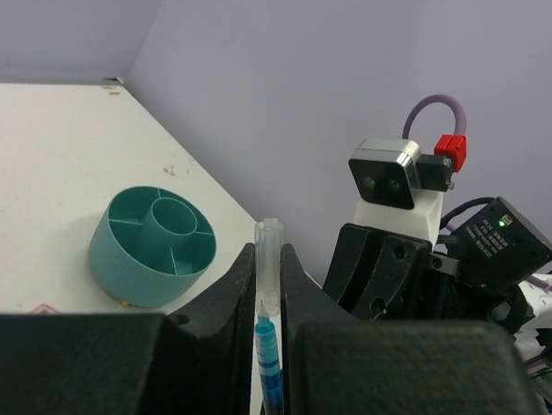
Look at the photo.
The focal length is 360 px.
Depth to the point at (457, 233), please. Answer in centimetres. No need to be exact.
27 cm

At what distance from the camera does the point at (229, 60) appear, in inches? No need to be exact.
30 in

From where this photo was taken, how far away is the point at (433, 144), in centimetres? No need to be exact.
64 cm

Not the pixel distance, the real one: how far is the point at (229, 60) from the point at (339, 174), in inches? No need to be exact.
13 in

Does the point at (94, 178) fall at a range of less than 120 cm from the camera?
yes

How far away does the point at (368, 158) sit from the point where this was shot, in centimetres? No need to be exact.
22 cm

